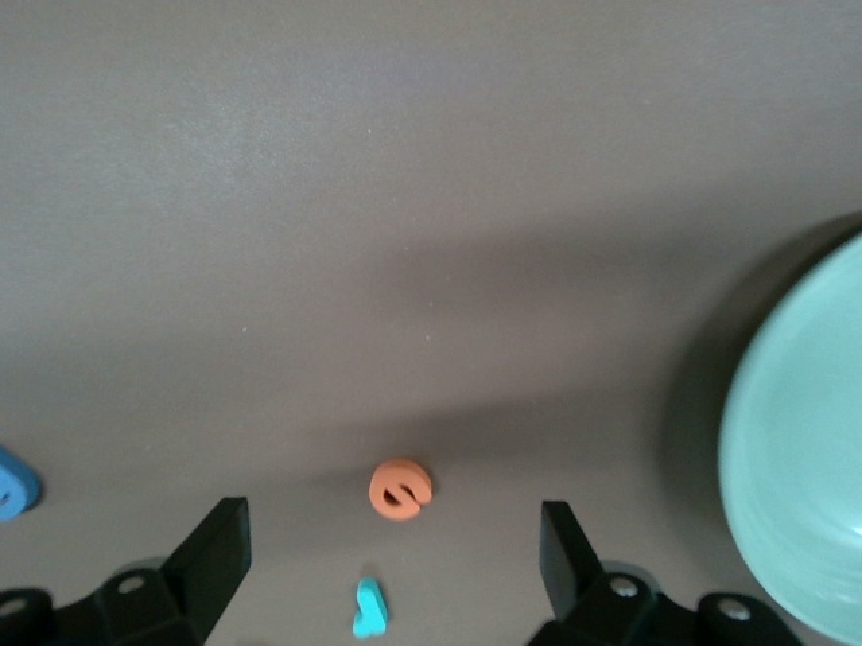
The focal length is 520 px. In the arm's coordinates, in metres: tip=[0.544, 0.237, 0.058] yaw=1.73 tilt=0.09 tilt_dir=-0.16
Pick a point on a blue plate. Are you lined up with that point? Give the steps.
Blue plate: at (791, 423)
Where the gripper would land: (412, 432)
Gap right in the picture ≈ 0.160 m
Gap up in the picture ≈ 0.005 m
Picture right, in the arm's axes = (cos(yaw), sin(yaw)) = (cos(1.73), sin(1.73)) = (-0.159, 0.987)
Picture up, in the arm's axes = (-sin(yaw), cos(yaw)) = (-0.987, -0.159)
Move = gap right · picture right + gap up · picture up = 0.160 · (-0.159, 0.987) + 0.005 · (-0.987, -0.159) = (-0.030, 0.157) m
Target = tip + move = (0.544, 0.237) + (-0.030, 0.157) = (0.514, 0.394) m
Distance to move = √((-0.030)² + 0.157²) = 0.160 m
Lined up (within 0.02 m)? 0.160 ≥ 0.02, so no
